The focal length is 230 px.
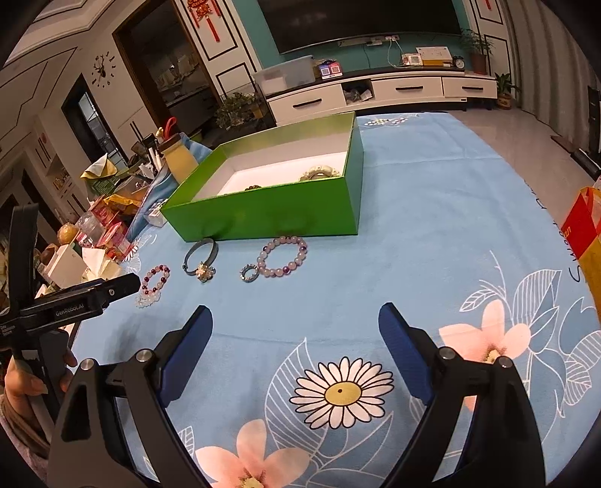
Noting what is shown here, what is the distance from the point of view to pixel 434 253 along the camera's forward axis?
0.633ft

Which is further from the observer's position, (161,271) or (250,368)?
(161,271)

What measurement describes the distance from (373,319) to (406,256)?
7.0cm

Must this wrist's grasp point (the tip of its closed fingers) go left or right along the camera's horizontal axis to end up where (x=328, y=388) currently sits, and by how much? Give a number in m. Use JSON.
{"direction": "right", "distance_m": 0.022}

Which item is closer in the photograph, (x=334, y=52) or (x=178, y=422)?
(x=178, y=422)

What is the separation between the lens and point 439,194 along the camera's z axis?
242 millimetres

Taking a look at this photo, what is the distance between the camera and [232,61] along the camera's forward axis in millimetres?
1550

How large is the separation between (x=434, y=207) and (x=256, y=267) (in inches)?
8.50

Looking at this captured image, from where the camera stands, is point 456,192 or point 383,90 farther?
point 383,90

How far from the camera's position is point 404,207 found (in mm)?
247

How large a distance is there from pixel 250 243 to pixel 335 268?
12.1cm

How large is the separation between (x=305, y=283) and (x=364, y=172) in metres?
0.196

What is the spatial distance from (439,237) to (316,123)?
0.875 feet

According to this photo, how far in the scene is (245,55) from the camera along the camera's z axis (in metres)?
1.515

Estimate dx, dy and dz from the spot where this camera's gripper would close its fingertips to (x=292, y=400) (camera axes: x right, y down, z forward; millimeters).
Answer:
(-5, 83, 18)

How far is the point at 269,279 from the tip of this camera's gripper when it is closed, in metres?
0.115

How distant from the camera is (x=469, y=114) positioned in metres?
1.297

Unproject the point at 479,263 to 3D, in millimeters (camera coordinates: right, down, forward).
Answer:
(171, 18, 166)

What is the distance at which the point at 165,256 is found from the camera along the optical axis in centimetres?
34.2

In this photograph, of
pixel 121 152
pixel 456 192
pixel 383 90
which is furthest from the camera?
pixel 121 152

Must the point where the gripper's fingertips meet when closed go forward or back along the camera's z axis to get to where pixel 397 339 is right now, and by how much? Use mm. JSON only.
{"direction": "back", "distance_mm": 39}

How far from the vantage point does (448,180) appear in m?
0.252

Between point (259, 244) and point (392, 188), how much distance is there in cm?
18.5

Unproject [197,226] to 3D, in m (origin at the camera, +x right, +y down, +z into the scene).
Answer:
(-0.140, -0.025, 0.305)

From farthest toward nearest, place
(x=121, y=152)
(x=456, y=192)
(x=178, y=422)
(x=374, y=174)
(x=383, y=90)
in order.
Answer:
(x=121, y=152) → (x=383, y=90) → (x=374, y=174) → (x=456, y=192) → (x=178, y=422)

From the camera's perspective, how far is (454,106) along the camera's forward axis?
1355 mm

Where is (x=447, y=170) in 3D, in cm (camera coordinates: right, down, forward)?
(21.3, -10.5, 26.6)
